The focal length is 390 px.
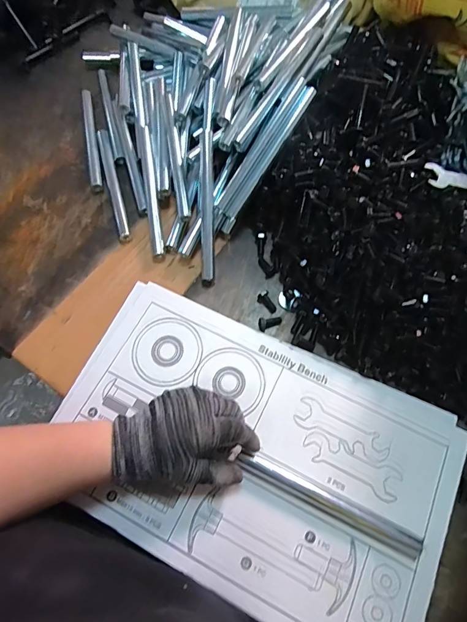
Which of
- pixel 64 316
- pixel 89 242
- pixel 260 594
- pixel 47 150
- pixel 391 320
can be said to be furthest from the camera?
pixel 47 150

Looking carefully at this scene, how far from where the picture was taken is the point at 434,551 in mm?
339

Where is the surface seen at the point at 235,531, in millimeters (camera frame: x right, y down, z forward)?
(1, 197, 345)

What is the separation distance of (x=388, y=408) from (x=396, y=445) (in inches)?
1.41

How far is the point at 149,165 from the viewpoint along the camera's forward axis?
487mm

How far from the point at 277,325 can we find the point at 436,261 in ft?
0.568

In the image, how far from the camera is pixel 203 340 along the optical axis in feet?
1.364

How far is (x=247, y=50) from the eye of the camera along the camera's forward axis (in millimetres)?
508

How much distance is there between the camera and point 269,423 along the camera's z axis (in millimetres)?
382

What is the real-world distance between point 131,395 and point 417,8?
1.821ft

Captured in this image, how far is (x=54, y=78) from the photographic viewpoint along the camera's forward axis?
0.609m

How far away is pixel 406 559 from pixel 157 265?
38.7 centimetres

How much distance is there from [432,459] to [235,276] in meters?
0.279

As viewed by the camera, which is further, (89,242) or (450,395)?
(89,242)

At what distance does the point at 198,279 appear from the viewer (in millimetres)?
454

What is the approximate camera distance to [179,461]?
1.042ft

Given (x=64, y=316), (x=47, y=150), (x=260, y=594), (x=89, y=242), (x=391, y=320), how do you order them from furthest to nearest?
(x=47, y=150)
(x=89, y=242)
(x=64, y=316)
(x=391, y=320)
(x=260, y=594)

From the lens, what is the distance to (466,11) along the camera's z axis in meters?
0.429

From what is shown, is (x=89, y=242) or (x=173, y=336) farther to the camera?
(x=89, y=242)

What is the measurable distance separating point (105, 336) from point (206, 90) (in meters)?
0.341

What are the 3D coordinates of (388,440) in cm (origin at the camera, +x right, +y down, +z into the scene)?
(15.2, 12.7, 37.7)

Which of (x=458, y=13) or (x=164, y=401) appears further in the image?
(x=458, y=13)

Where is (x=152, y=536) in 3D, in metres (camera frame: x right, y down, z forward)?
(-0.072, 0.201, 0.343)
